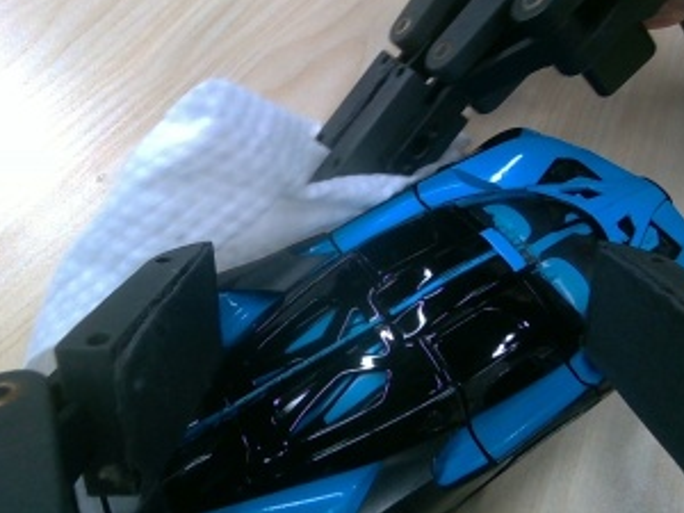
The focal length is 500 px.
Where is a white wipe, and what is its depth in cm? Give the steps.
Position in the image: (213, 185)
Edges: (161, 123), (233, 266)
Apparent size = sqrt((233 - 161)^2 + (266 - 123)^2) = 160 px
Physical size ≈ 3.4 cm
Depth = focal length * physical size / apparent size = 500 * 3.4 / 160 = 10.6 cm
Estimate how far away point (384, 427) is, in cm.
8.9
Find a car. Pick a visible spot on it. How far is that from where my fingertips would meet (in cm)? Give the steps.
Where the fingertips would meet: pixel (398, 274), depth ≈ 11.4 cm
Car: pixel (406, 370), depth ≈ 9.2 cm
Forward = object depth - fingertip depth = 9.2 - 11.4 = -2.2 cm
Right of the fingertips ≈ 0.0 cm
Down from the fingertips ≈ 1.6 cm
Straight-line distance = sqrt(forward^2 + right^2 + down^2) = sqrt((-2.2)^2 + 0.0^2 + 1.6^2) = 2.7 cm
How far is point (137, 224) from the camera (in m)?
0.10
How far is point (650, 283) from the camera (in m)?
0.07
